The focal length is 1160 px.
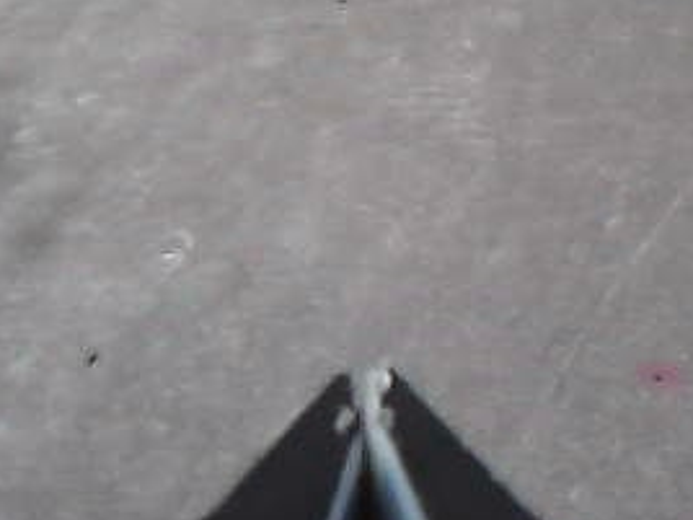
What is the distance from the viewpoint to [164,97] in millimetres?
465

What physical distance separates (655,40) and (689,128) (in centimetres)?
6.6

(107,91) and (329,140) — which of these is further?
(107,91)

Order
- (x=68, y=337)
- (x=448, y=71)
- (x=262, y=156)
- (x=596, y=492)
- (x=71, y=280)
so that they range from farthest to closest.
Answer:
(x=448, y=71)
(x=262, y=156)
(x=71, y=280)
(x=68, y=337)
(x=596, y=492)

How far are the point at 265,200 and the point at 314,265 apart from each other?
0.044 meters

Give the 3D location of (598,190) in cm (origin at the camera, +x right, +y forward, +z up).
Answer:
(8.0, 36.8, 2.2)

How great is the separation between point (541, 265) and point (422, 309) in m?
0.038

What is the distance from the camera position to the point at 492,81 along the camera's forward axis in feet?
1.424

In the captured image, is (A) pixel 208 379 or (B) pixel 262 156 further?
(B) pixel 262 156

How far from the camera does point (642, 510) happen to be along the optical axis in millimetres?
268

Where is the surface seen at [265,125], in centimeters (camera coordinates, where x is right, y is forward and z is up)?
(-3.1, 43.5, 5.1)

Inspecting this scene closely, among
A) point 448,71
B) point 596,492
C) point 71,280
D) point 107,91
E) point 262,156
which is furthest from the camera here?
point 107,91

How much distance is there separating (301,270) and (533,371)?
8.6 cm

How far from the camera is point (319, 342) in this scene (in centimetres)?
33.0

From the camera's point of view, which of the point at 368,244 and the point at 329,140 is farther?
the point at 329,140

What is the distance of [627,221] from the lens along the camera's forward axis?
0.353 m

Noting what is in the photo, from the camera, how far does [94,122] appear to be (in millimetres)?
457

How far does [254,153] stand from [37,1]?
0.684 feet

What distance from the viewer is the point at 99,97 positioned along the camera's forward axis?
47.3 centimetres

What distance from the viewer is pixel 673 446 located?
0.921 feet

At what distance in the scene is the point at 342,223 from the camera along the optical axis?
375 mm

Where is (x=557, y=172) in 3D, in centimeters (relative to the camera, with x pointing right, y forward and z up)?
(6.9, 37.9, 2.9)

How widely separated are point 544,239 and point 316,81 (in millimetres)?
141
